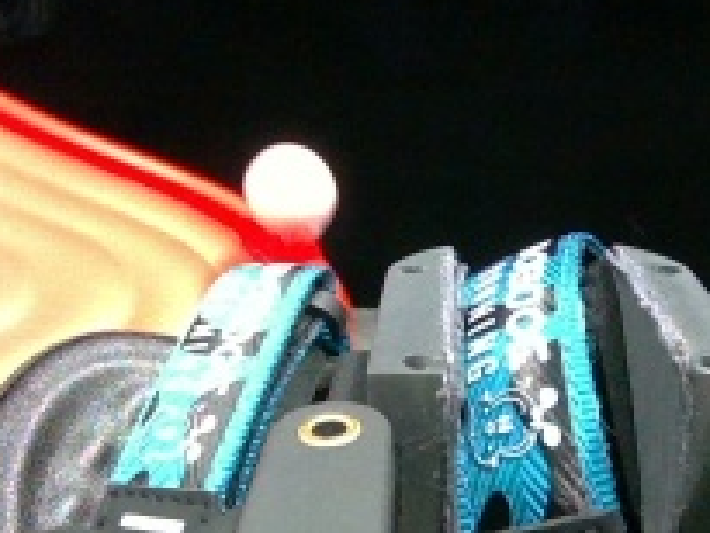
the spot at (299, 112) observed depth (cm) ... 145
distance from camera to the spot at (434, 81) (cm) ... 135
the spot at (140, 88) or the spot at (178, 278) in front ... spot at (178, 278)
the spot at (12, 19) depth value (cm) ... 150
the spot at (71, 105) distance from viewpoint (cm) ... 157
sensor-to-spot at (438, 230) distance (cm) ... 152
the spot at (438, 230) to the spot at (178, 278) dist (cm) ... 127
